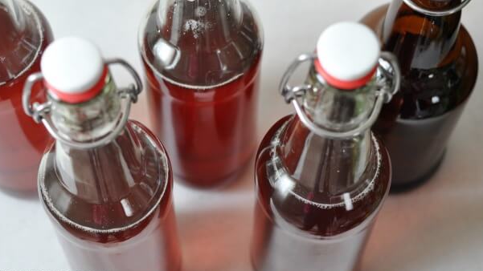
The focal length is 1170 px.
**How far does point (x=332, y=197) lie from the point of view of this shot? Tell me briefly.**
0.616 m, roughly.

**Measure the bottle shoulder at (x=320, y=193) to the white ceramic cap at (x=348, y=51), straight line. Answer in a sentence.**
I'd say 0.103 m.

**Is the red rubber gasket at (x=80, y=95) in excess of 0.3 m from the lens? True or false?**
True.

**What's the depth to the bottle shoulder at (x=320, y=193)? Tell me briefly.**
Looks like 0.615 m.

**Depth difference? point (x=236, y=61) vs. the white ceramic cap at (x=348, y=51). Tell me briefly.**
Around 0.120 m deeper.

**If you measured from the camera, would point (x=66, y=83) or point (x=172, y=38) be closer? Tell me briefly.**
Going with point (x=66, y=83).

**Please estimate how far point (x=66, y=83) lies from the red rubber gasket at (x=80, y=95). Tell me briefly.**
0.009 m or so.

